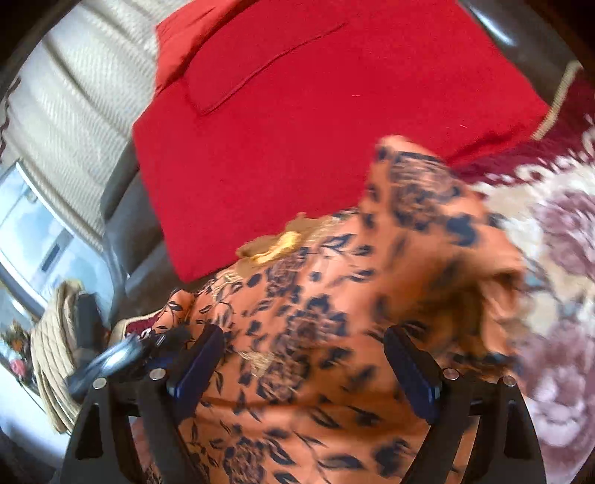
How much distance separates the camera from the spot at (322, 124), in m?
0.318
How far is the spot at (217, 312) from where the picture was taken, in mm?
326
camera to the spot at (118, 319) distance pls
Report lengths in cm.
70.2
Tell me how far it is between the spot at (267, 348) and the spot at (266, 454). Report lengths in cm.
10.5
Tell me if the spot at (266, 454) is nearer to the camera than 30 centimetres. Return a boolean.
true
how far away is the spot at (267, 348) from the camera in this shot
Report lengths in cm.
21.5
